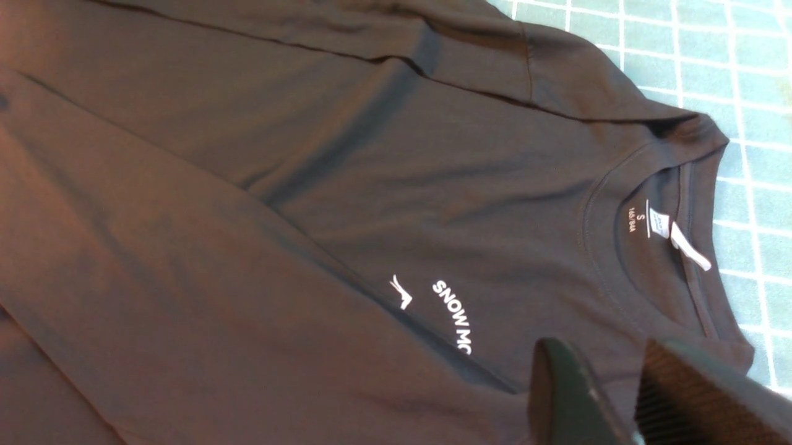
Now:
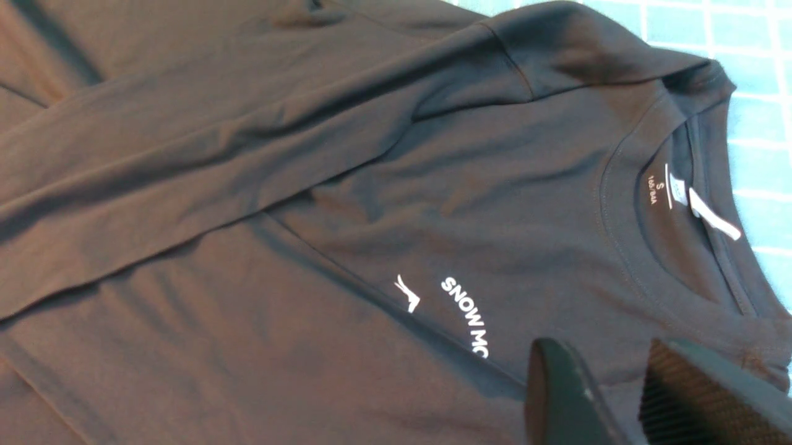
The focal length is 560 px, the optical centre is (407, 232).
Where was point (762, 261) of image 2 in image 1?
[729, 294]
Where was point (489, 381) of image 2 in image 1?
[471, 373]
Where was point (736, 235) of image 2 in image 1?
[704, 264]
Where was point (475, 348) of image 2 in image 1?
[460, 345]
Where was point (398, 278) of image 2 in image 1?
[394, 278]
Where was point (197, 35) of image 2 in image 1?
[228, 43]
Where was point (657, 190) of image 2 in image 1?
[637, 221]
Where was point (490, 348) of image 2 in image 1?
[473, 347]
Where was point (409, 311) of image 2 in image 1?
[402, 308]
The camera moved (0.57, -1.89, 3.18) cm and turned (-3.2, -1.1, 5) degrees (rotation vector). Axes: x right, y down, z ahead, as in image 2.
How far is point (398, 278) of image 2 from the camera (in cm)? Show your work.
Same point in image 1: (394, 278)
Lens distortion: small
With the camera's turn undone = (394, 278) rotated by (3.2, 1.1, -5) degrees = (407, 247)
Parallax in y = 247 - 278 = -31 px
Pixels from centre = 247 - 232 = 15 px
Depth = (focal length * move down - pixels from centre * move ahead) / parallax = (560 * (-1.89) - 15 * 3.18) / (-31) = (-1058.4 - 47.7) / (-31) = -1106.1 / (-31) = 35.7 cm
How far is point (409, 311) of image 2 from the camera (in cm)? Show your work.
Same point in image 1: (402, 308)
Lens distortion: small
With the camera's turn undone = (402, 308) rotated by (3.2, 1.1, -5) degrees = (418, 276)
Parallax in y = 276 - 311 = -35 px
Pixels from centre = 276 - 232 = 44 px
Depth = (focal length * move down - pixels from centre * move ahead) / parallax = (560 * (-1.89) - 44 * 3.18) / (-35) = (-1058.4 - 139.92) / (-35) = -1198.32 / (-35) = 34.2 cm
